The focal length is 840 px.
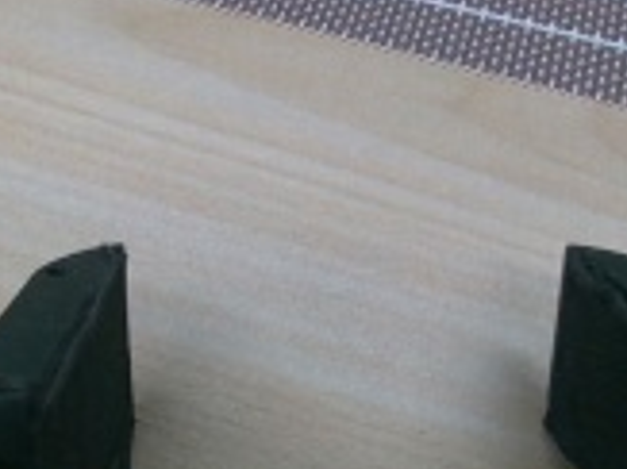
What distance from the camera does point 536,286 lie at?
11.9cm

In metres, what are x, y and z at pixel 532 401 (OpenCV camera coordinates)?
(0.028, 0.022, 0.110)

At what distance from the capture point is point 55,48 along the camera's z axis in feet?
0.457

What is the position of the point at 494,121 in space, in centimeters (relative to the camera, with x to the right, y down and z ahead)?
(2.8, -1.8, 13.3)

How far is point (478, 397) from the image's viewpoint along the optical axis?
11.0 cm

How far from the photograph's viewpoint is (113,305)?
0.082 m

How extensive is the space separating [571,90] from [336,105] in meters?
0.038

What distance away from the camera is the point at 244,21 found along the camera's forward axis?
14.3 centimetres

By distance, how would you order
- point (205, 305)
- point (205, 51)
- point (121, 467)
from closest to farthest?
point (121, 467) → point (205, 305) → point (205, 51)

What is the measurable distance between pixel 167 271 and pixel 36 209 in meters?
0.023

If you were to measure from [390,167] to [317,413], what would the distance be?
4.0 centimetres

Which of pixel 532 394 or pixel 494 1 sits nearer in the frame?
pixel 532 394

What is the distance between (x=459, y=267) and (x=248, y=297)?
30 mm

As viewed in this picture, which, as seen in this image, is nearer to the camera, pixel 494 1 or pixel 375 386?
pixel 375 386

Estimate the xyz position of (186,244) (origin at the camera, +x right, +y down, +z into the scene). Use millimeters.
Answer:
(-18, 1, 121)

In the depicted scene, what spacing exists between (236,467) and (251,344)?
0.017 m

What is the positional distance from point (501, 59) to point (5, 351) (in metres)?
0.099

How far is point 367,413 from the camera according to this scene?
109mm

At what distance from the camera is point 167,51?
5.48 inches

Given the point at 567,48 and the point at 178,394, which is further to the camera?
the point at 567,48

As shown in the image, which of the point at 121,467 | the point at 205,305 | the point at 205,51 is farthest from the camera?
the point at 205,51

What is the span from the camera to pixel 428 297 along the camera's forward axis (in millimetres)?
117

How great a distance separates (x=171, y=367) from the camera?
0.364ft
